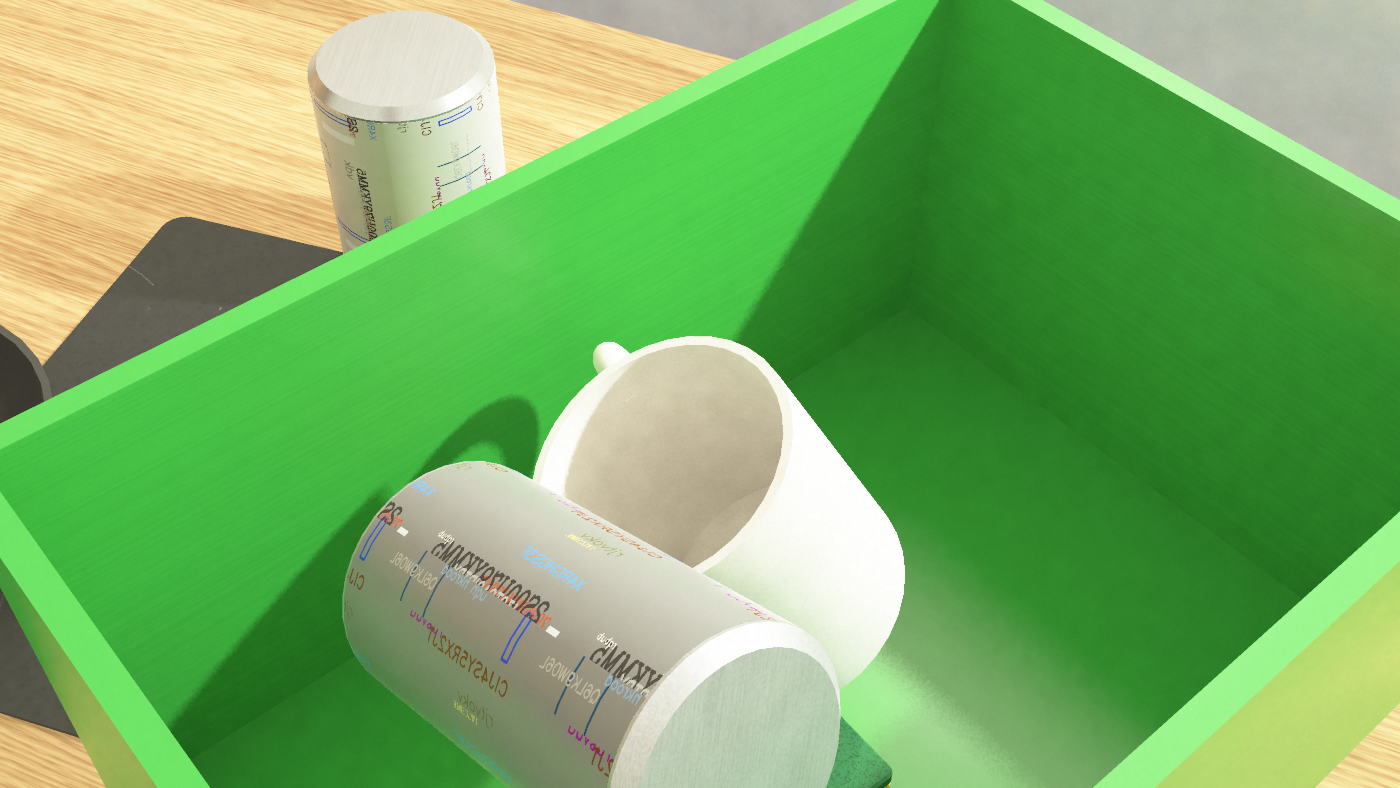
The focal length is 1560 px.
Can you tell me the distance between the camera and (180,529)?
0.459 m

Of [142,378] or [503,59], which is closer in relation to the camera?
[142,378]

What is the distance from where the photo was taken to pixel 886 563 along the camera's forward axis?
0.479m

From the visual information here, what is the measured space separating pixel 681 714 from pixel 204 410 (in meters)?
0.192

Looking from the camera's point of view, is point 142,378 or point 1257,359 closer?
point 142,378

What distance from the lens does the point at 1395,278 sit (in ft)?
1.568

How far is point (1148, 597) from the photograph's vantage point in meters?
0.576

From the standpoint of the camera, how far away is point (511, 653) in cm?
34.4

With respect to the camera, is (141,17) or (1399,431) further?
(141,17)

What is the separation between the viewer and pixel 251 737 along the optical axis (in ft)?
1.743

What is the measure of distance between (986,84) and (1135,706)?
0.230 meters

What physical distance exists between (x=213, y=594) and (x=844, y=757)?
0.668ft

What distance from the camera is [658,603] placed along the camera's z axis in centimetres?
33.6

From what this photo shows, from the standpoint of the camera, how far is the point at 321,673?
0.547 meters

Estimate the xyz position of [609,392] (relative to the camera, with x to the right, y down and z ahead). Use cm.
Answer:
(-2.7, 0.0, 47.4)

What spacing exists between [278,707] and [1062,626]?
11.02 inches

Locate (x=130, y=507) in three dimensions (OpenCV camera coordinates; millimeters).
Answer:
(-161, 32, 440)

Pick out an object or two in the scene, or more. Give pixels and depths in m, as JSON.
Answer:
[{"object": "mug", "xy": [708, 470], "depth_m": 0.516}]
